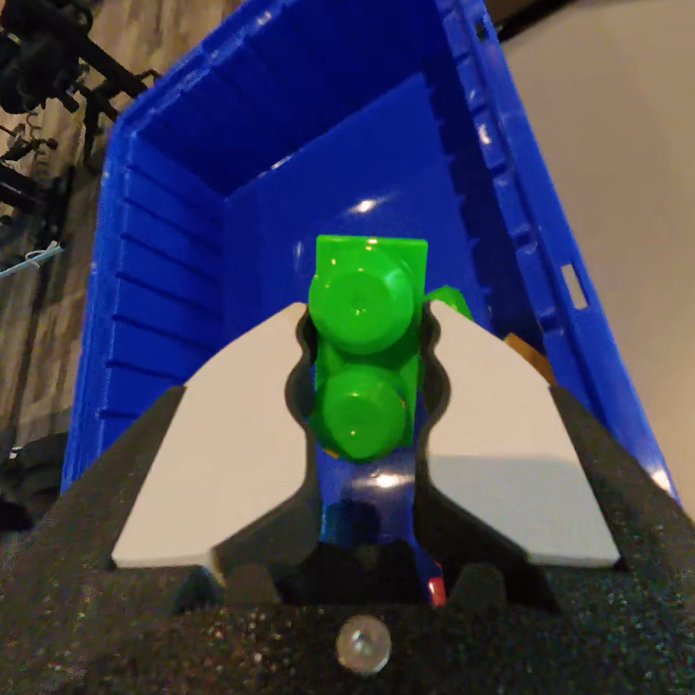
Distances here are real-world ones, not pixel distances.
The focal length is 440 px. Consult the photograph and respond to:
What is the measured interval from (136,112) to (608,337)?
0.369 metres

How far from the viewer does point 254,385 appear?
9.4cm

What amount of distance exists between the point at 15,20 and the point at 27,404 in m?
1.681

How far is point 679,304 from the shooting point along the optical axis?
194 millimetres

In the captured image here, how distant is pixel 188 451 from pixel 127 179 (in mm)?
321

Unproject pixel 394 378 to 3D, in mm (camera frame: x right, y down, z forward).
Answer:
(14, 9, 122)

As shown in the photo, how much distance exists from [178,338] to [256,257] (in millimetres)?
93

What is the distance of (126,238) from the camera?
316 millimetres

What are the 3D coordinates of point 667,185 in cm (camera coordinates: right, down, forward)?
(15.9, -8.0, 21.0)

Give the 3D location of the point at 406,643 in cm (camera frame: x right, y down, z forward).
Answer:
(0.7, 3.3, 4.9)

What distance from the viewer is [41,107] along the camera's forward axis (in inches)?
142.65

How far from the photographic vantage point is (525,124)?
15.0 cm

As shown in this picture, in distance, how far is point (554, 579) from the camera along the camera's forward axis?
58 millimetres

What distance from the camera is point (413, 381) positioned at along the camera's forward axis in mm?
127

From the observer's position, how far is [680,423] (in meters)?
0.182

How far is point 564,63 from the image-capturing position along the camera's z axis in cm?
26.1
